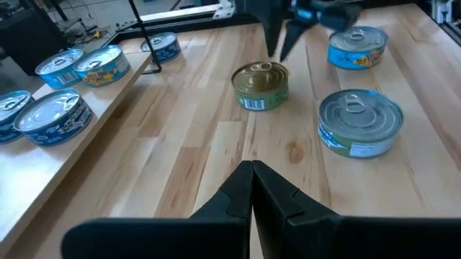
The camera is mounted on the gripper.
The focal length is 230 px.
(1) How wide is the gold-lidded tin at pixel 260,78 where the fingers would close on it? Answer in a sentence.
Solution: The span of the gold-lidded tin at pixel 260,78 from edge to edge is 7.7 cm.
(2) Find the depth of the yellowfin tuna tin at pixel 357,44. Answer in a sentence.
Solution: Seen from the camera, the yellowfin tuna tin at pixel 357,44 lies at a depth of 36.1 cm.
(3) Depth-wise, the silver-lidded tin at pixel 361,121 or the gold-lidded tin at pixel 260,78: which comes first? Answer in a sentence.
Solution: Checking the silver-lidded tin at pixel 361,121 against the gold-lidded tin at pixel 260,78, the one with less depth is the silver-lidded tin.
